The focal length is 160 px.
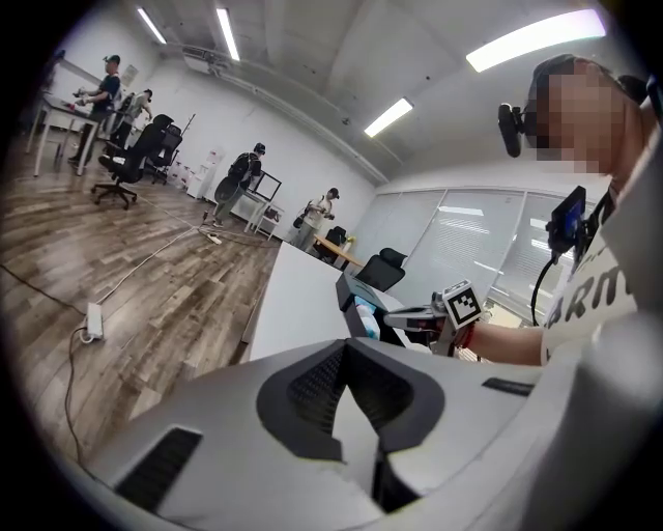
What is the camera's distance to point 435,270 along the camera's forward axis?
163.8 cm

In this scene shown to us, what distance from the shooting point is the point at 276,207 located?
3.319 m

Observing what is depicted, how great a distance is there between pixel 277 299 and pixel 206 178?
397.8 centimetres

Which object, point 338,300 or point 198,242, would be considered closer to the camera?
point 338,300

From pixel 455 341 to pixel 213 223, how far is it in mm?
3075

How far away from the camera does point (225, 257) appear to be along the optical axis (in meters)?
1.621

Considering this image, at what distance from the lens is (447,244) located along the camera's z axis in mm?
1650

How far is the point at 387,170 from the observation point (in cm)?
380.9

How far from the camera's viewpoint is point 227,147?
260.2cm

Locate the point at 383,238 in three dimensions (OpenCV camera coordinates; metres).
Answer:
(0.837, -0.435, 2.788)

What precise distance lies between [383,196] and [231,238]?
333.1 centimetres

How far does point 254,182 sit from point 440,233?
10.694 feet

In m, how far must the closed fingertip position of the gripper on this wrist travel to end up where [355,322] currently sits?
0.290

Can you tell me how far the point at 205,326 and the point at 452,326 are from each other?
1246 millimetres

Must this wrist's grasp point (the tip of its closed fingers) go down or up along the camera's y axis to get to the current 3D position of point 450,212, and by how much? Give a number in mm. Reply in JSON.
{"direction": "up", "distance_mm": 720}

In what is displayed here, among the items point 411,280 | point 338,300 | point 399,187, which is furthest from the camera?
point 399,187

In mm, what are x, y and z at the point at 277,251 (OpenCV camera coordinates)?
(-1197, -199, 2932)

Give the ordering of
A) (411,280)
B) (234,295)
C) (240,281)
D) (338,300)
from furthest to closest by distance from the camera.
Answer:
1. (411,280)
2. (240,281)
3. (234,295)
4. (338,300)

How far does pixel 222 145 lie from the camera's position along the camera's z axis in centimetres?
254.1

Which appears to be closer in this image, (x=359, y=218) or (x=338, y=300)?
(x=338, y=300)

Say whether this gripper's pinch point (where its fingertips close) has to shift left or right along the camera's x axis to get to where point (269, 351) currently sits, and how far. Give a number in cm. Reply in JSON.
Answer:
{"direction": "left", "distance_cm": 10.6}

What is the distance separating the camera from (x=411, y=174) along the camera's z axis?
296.4 cm

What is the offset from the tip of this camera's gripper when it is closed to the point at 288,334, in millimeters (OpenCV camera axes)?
(-95, 74, 141)

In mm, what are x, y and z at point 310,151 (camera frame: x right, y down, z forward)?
(-665, -2607, 3230)

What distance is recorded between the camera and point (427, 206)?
7.213ft

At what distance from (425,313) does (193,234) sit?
7.751ft

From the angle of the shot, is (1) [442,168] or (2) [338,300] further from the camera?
(1) [442,168]
